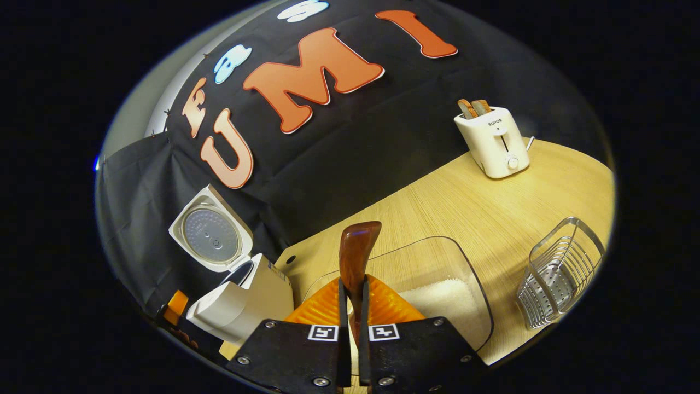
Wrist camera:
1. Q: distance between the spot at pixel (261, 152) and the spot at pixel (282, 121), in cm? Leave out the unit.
17.8
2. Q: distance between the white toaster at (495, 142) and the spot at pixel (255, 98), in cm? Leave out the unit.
81.8
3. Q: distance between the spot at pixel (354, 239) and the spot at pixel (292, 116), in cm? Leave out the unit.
62.5
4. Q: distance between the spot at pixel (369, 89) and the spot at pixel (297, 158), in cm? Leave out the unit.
40.1
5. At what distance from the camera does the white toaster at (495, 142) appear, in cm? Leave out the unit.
28.7
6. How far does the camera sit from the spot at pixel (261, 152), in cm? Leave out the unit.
64.0
